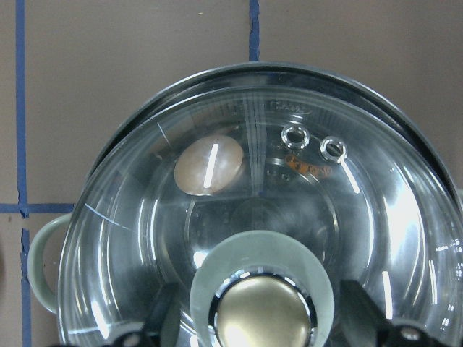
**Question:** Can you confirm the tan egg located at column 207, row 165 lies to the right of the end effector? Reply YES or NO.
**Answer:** NO

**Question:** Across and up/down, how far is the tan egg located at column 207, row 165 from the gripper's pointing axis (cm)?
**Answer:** Left by 3.2 cm; up by 5.2 cm

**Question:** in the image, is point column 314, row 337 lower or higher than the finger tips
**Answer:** Lower

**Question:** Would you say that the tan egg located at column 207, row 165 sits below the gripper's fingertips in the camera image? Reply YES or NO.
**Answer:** NO

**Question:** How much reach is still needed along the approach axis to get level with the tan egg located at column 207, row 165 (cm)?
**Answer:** About 11.2 cm

